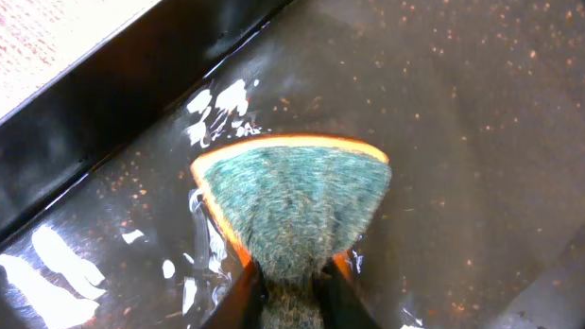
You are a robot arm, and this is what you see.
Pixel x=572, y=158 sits 0.124 m from the camera.
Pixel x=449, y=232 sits 0.119 m from the camera.
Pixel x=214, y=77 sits 0.108 m from the camera.
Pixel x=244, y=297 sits 0.071 m from the camera.
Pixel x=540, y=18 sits 0.122 m from the camera.
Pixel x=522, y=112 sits 0.121 m from the camera.
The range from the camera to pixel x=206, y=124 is 0.107 m.
